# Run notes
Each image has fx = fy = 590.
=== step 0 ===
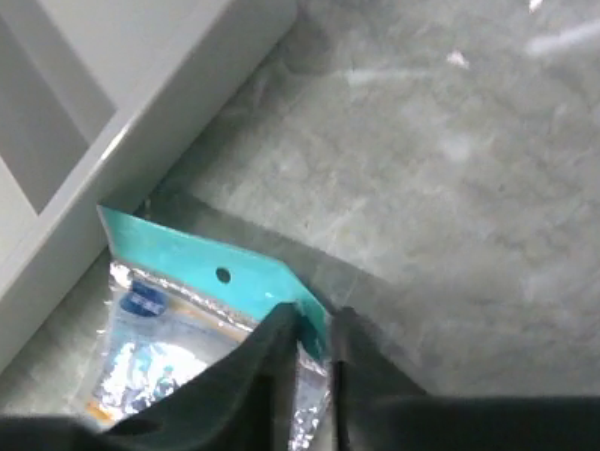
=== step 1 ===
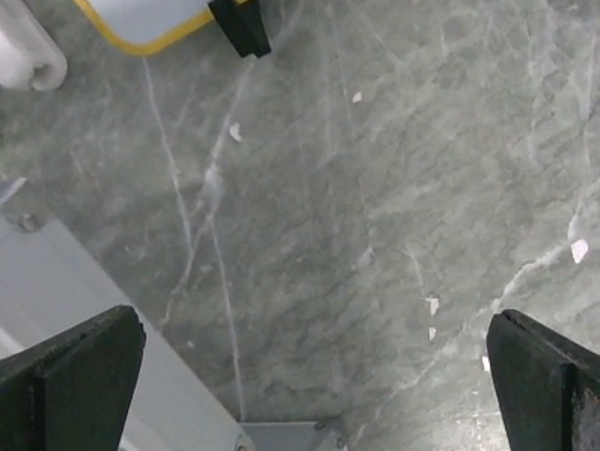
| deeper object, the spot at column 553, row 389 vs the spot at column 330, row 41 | spot at column 330, row 41 |
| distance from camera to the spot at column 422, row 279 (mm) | 309 |
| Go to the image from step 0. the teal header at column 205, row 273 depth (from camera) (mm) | 161 |
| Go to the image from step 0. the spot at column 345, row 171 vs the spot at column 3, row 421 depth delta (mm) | 117 |
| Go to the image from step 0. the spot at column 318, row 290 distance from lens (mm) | 156 |
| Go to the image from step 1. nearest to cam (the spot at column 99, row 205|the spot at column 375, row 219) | spot at column 375, row 219 |
